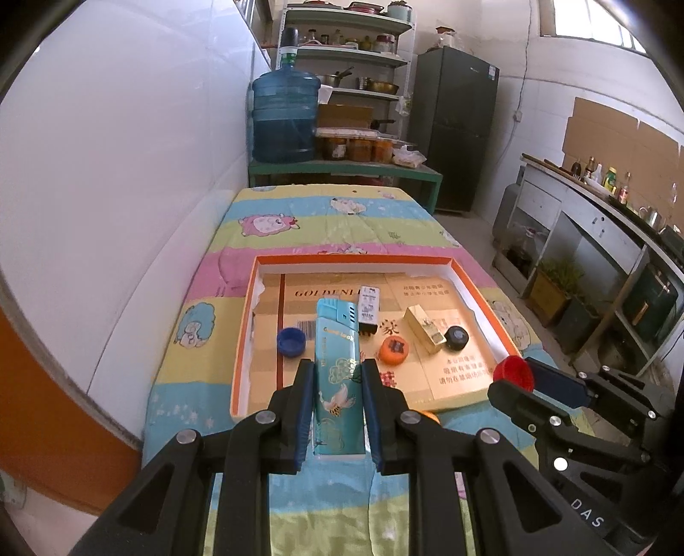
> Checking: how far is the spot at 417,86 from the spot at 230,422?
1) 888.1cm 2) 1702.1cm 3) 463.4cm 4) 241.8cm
4)
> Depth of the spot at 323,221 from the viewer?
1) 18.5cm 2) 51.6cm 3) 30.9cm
2)
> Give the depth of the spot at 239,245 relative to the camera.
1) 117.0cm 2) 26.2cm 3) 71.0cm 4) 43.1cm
4)
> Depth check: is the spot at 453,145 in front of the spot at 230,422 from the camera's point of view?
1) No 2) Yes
1)
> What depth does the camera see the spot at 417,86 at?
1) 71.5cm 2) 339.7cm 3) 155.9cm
3)
